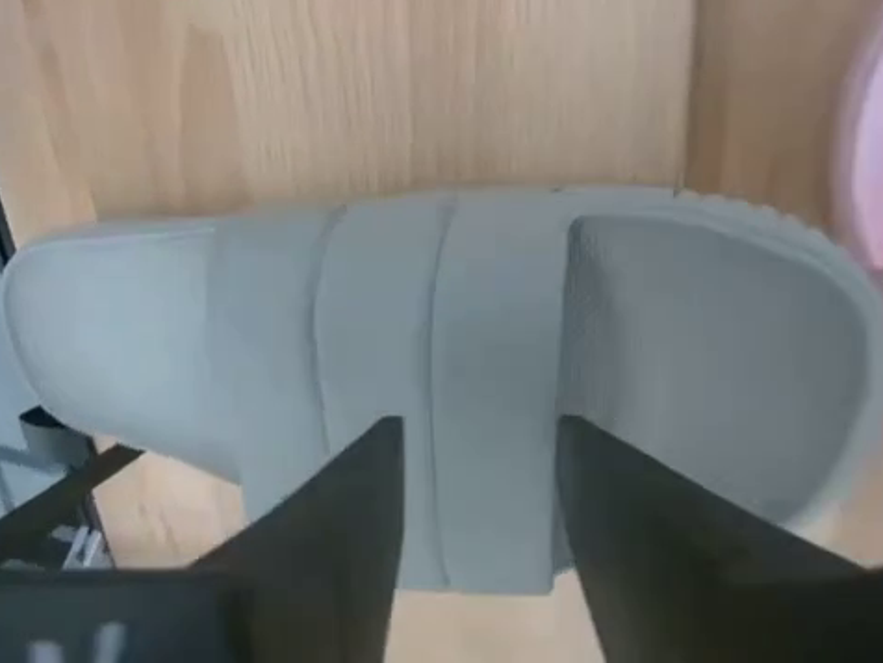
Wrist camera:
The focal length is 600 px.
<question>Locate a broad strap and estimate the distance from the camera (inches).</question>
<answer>x=464, y=366, 4.9 inches</answer>
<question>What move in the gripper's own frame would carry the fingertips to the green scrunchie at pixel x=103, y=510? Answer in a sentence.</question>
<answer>There isn't a green scrunchie in this view.</answer>
